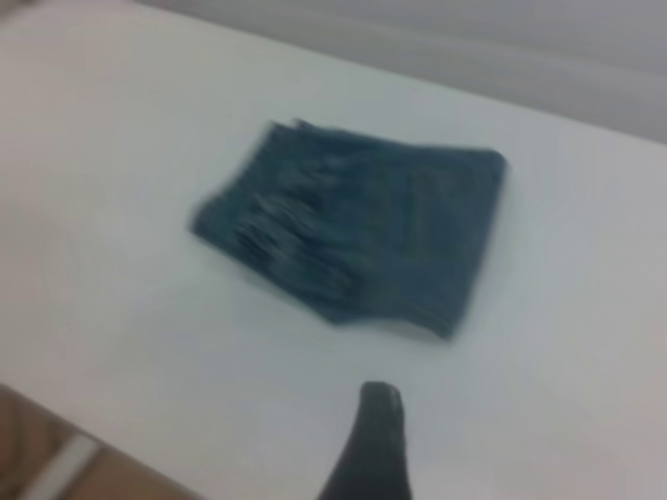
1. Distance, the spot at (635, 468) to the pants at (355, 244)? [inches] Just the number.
11.8
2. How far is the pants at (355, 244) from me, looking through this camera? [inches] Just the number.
24.3
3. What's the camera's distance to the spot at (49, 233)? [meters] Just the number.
0.661
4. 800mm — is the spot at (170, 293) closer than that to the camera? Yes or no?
yes
